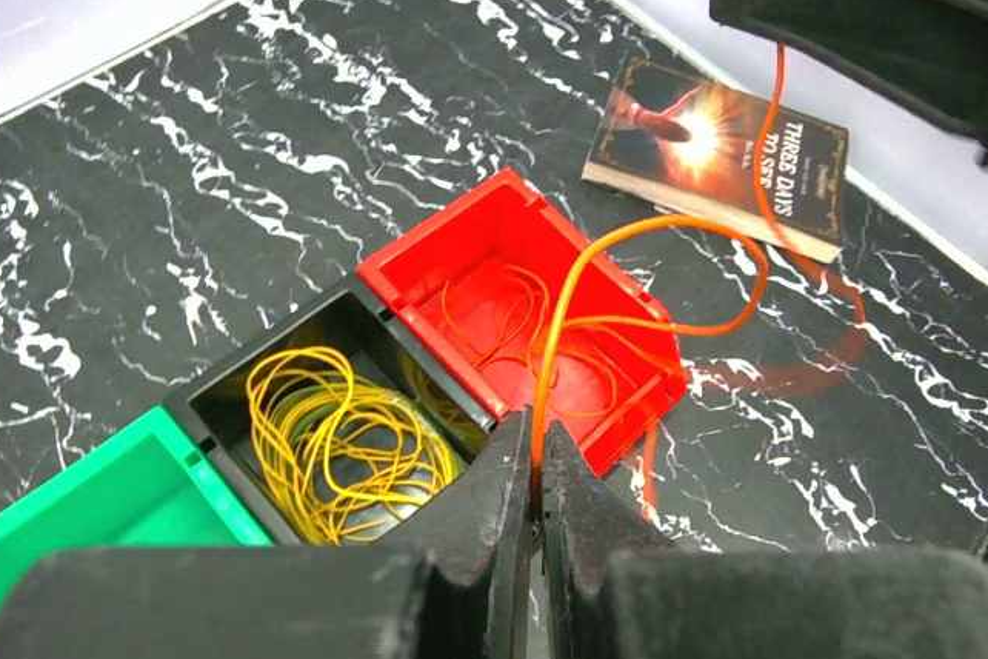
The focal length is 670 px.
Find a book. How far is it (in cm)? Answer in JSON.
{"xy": [673, 153], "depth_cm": 53.4}
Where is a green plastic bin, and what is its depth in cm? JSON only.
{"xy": [142, 495], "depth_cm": 35.7}
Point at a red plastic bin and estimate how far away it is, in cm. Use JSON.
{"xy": [500, 237], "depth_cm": 46.8}
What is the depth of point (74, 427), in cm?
39.4
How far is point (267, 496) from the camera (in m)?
0.33
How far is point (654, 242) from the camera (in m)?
0.51
